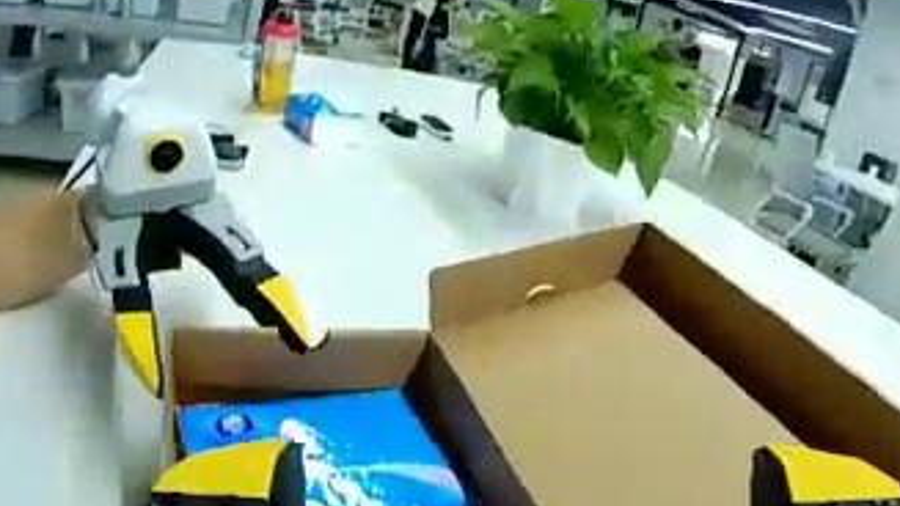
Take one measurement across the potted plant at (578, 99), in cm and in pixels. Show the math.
Real size ≈ 26.9 cm
Opposite edges: (505, 118), (690, 72)
Size in the image = √((690 - 505)² + (118 - 72)²) = 191 px
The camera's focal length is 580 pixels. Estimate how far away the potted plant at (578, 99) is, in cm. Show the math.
Distance from the camera = focal length × real size / size in the image = 580 × 26.9 / 191 = 81.7 cm
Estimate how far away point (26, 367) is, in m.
0.279
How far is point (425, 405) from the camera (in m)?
0.328
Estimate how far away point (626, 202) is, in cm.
107.7
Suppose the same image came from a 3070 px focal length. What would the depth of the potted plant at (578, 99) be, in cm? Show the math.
Distance from the camera = focal length × real size / size in the image = 3070 × 26.9 / 191 = 432.4 cm
